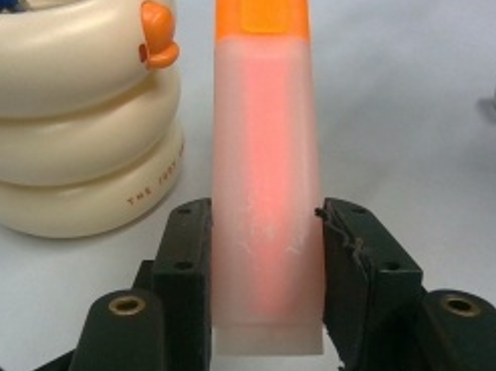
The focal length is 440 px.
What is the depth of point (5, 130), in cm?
15.0
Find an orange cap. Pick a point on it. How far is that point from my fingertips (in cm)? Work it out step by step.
Where the fingertips would meet: at (263, 251), depth ≈ 11.4 cm
Orange cap: at (263, 5), depth ≈ 10.4 cm
Ahead = object depth - fingertip depth = 10.4 - 11.4 = -1.0 cm
Right of the fingertips ≈ -0.1 cm
Down from the fingertips ≈ -5.9 cm
Straight-line distance = √(ahead² + right² + down²) = √((-1.0)² + (-0.1)² + (-5.9)²) = 6.0 cm
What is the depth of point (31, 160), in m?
0.156
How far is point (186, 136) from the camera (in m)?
0.250
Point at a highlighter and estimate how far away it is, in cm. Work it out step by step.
Location: (265, 194)
Edges: (214, 167), (317, 167)
Span in the image = 317 - 214 = 103 px
Real span ≈ 2.2 cm
Depth = focal length · real span / span in the image = 440 · 2.2 / 103 = 9.4 cm
